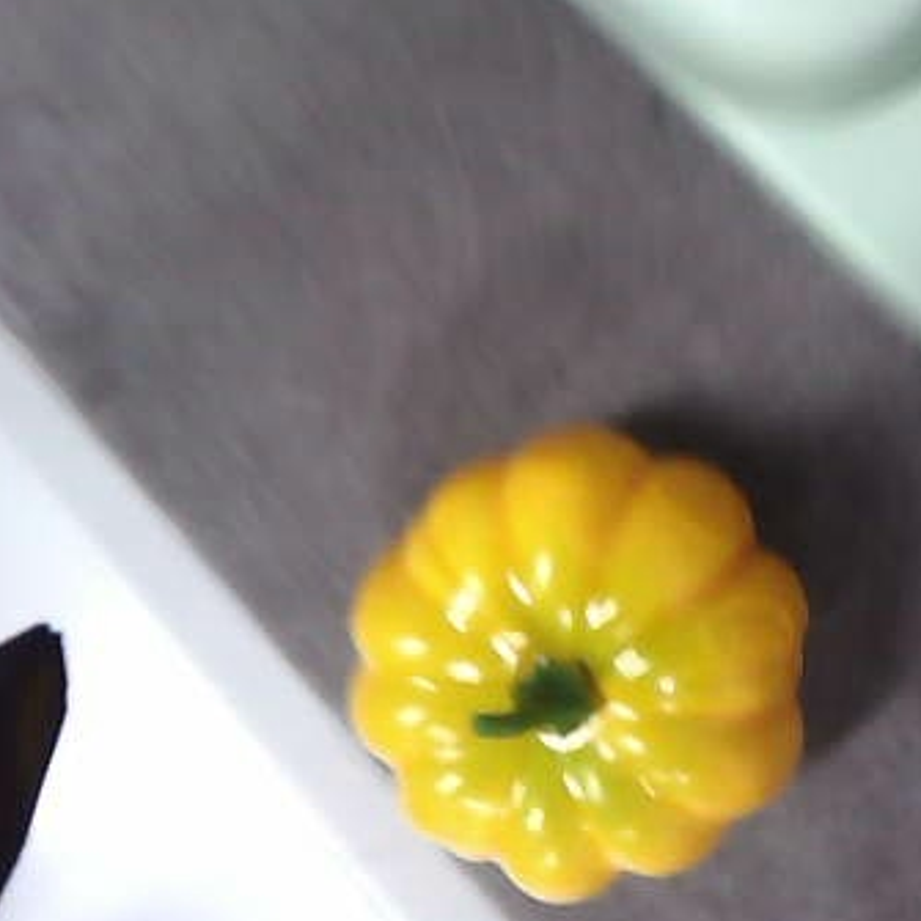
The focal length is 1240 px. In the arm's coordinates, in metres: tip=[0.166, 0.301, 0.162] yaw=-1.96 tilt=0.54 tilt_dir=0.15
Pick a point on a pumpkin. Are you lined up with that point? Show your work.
Pumpkin: at (581, 658)
Spot straight below the gripper: (683, 582)
Gap right in the picture ≈ -0.017 m
Gap up in the picture ≈ -0.014 m
Picture right, in the arm's axes = (cos(yaw), sin(yaw)) = (cos(-1.96), sin(-1.96)) = (-0.379, -0.925)
Picture up, in the arm's axes = (-sin(yaw), cos(yaw)) = (0.925, -0.379)
Move = gap right · picture right + gap up · picture up = -0.017 · (-0.379, -0.925) + (-0.014) · (0.925, -0.379) = (-0.007, 0.021) m
Target = tip + move = (0.166, 0.301) + (-0.007, 0.021) = (0.159, 0.322) m
Distance to move = √((-0.007)² + 0.021²) = 0.022 m
Lined up (within 0.02 m)? 0.022 ≥ 0.02, so no
